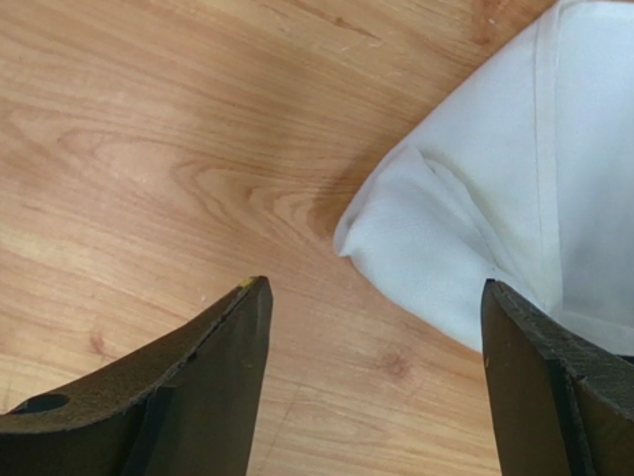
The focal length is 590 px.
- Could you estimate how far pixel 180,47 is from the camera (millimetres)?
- 239 millimetres
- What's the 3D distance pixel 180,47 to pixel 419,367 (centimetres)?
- 18.0 centimetres
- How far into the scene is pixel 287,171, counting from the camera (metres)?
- 0.256 metres
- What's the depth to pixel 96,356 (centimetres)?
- 25.8 centimetres
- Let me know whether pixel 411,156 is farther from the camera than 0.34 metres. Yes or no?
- no
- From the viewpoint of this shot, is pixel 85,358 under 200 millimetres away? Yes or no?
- no
